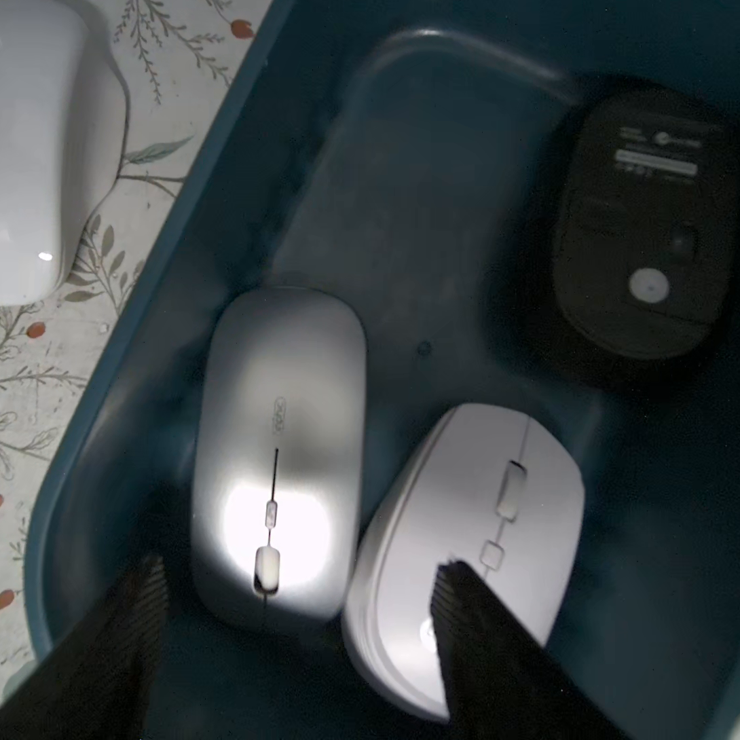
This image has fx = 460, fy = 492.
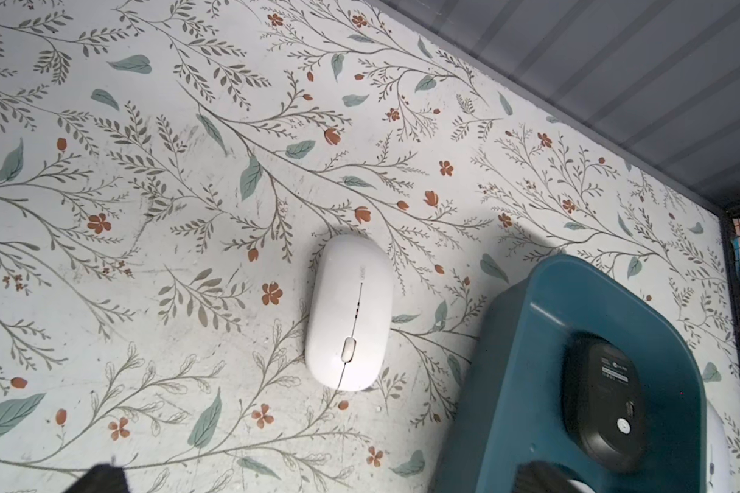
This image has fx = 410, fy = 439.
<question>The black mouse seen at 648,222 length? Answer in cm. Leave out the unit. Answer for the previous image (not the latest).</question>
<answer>8.9</answer>
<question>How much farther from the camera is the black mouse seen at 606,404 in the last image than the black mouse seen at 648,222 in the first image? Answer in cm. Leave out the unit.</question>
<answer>17.7</answer>
